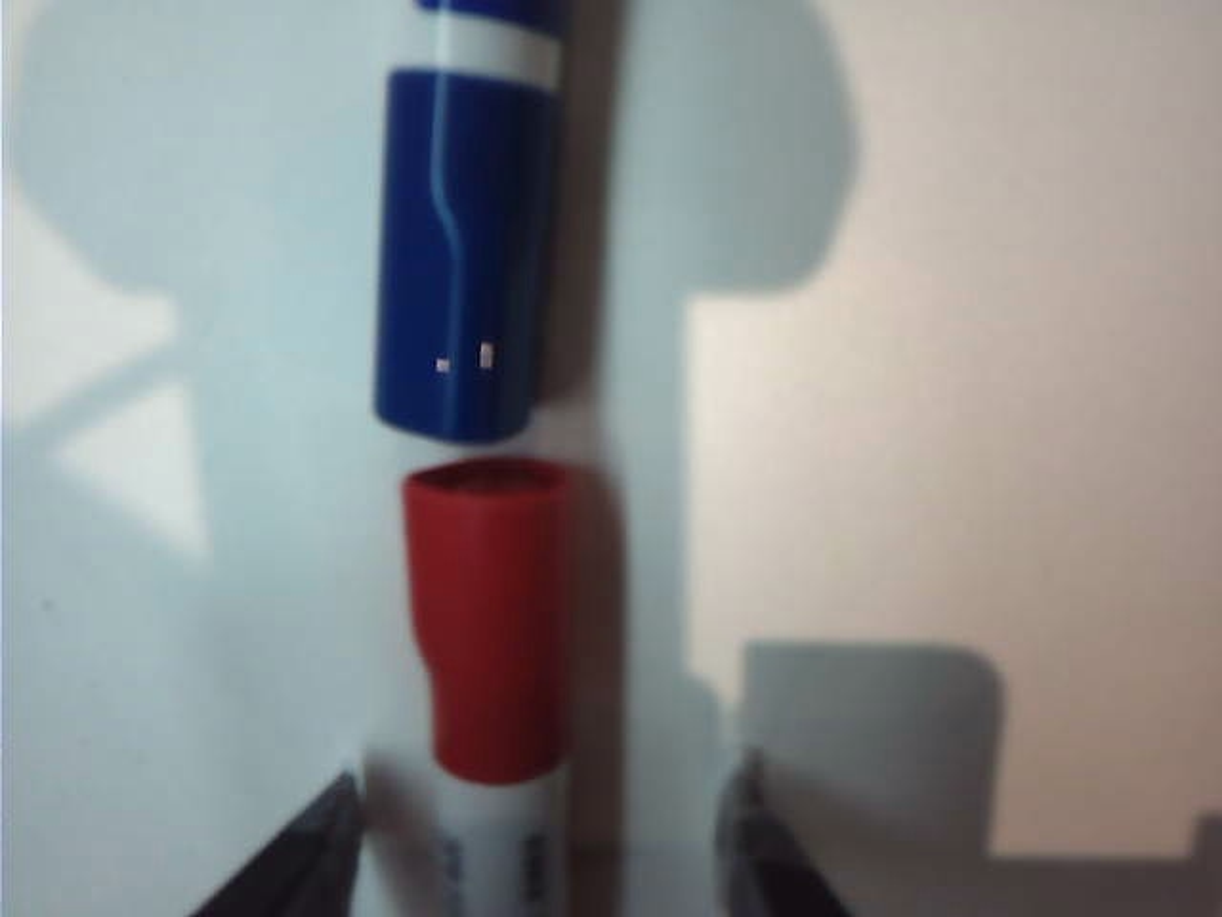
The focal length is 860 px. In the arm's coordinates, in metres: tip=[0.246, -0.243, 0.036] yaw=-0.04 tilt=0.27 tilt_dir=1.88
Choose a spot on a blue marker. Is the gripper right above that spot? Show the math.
Blue marker: at (472, 104)
Going straight down, the gripper lands at: (542, 808)
Offset right in the image ≈ -0.005 m
Offset up in the image ≈ 0.071 m
Image right, in the arm's axes = (cos(yaw), sin(yaw)) = (cos(-0.04), sin(-0.04)) = (0.999, -0.040)
Image up, in the arm's axes = (-sin(yaw), cos(yaw)) = (0.040, 0.999)
Move = offset right · image right + offset up · image up = -0.005 · (0.999, -0.040) + 0.071 · (0.040, 0.999) = (-0.002, 0.071) m
Target = tip + move = (0.246, -0.243) + (-0.002, 0.071) = (0.244, -0.172) m
Distance to move = √((-0.002)² + 0.071²) = 0.071 m
Lined up (within 0.02 m)? 0.071 ≥ 0.02, so no
